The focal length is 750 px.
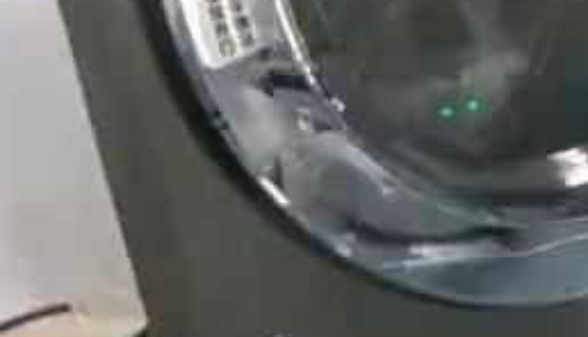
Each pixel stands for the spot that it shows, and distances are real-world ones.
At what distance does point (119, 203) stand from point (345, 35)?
0.659ft

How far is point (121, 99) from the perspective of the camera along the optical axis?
0.539 metres

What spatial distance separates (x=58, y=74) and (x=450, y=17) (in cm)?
95.9

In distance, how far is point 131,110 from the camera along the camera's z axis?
53.8cm

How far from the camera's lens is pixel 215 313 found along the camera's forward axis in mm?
560

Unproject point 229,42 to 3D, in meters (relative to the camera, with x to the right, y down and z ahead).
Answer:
(-0.039, -0.080, 0.488)

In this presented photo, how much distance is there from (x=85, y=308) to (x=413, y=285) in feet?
2.235

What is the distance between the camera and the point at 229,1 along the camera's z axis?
1.592 feet

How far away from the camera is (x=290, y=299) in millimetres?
562

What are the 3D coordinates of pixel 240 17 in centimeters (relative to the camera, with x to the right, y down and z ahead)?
(-3.2, -9.6, 48.7)

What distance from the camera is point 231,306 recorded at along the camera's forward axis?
0.560m

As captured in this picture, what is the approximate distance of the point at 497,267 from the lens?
0.511 m

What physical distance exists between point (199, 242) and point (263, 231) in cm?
4.5

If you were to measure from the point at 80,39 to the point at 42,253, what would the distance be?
92.4 centimetres

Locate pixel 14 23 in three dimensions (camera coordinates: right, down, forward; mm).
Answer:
(-456, -241, 1335)

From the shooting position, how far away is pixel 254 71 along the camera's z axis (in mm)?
491

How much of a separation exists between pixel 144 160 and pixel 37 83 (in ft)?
2.893

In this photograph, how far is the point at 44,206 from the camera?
4.507 feet
